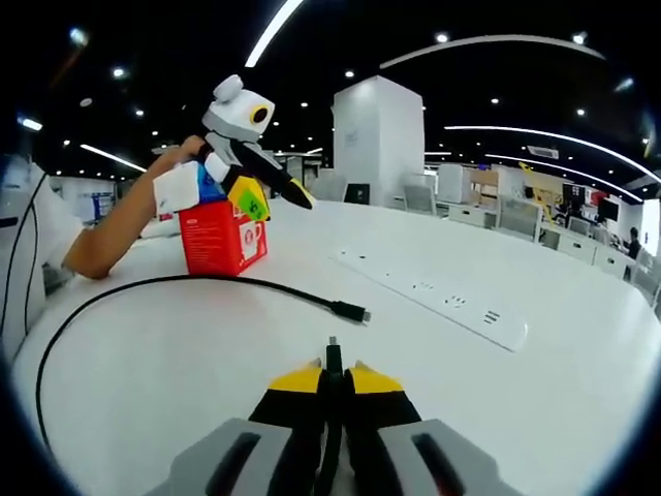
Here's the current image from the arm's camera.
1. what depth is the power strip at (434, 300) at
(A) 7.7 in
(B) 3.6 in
A
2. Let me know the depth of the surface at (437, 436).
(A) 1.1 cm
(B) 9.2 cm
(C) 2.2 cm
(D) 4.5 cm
D
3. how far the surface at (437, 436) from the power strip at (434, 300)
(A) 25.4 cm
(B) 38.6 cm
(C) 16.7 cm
C
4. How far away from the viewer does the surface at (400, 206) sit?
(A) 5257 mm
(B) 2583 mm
B
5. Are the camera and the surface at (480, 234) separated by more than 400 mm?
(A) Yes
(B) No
A
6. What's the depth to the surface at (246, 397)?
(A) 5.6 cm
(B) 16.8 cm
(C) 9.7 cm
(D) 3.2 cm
C
